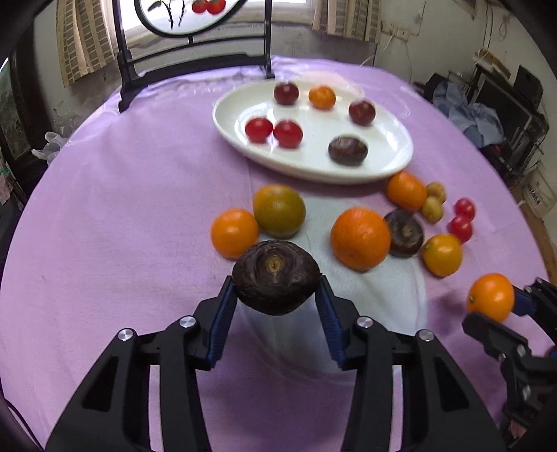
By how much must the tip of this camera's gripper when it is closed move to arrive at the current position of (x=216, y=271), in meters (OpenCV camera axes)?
(-0.043, -0.003, 0.022)

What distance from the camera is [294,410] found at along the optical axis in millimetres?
99

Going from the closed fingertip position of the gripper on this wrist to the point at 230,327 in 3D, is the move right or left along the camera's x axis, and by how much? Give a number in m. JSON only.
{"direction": "left", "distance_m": 0.030}

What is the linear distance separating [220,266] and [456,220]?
23.7 cm

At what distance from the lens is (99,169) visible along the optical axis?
0.702ft

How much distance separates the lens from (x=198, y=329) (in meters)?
0.074

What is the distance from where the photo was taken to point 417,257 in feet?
0.533

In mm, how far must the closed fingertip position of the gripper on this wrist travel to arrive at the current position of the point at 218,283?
44

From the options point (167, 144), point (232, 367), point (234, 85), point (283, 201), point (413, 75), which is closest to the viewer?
point (232, 367)

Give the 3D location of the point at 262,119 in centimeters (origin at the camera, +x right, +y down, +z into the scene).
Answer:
(-1.4, -11.8, 21.0)

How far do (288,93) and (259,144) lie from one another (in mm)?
122

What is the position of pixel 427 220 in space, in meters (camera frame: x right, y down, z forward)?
(0.161, -0.009, 0.186)

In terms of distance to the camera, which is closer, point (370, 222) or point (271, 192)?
point (370, 222)

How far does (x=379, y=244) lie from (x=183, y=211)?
162 mm

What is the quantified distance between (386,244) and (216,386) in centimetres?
14.7

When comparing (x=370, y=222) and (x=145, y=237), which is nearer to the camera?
(x=370, y=222)

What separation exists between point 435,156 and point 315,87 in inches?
8.55

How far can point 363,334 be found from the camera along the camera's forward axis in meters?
0.070

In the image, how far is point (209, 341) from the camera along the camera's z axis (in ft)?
0.230

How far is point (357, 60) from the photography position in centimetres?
83.0

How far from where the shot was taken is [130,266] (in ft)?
0.488

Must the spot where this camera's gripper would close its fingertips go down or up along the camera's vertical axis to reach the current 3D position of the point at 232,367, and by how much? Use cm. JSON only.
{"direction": "down", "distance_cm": 5.5}

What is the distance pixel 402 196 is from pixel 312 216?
0.090 metres

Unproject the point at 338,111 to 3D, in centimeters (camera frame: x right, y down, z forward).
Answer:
(10.1, -18.8, 29.3)

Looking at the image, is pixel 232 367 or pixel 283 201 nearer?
pixel 232 367

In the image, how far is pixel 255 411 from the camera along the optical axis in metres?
0.098

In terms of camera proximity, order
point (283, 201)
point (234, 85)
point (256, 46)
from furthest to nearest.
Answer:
point (256, 46), point (234, 85), point (283, 201)
